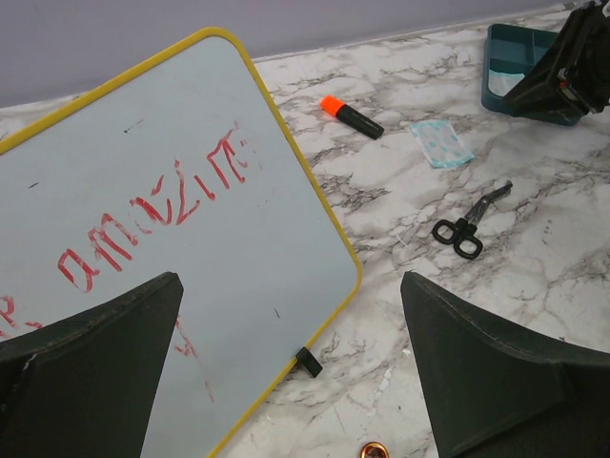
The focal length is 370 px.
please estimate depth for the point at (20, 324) I'd estimate 22.4 cm.
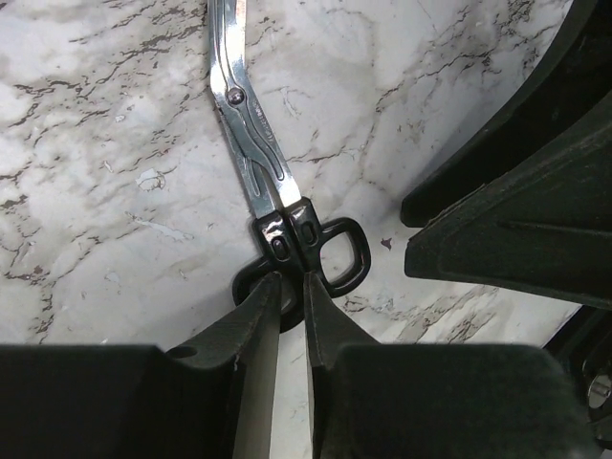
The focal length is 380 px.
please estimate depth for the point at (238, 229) I'd estimate 14.3 cm.
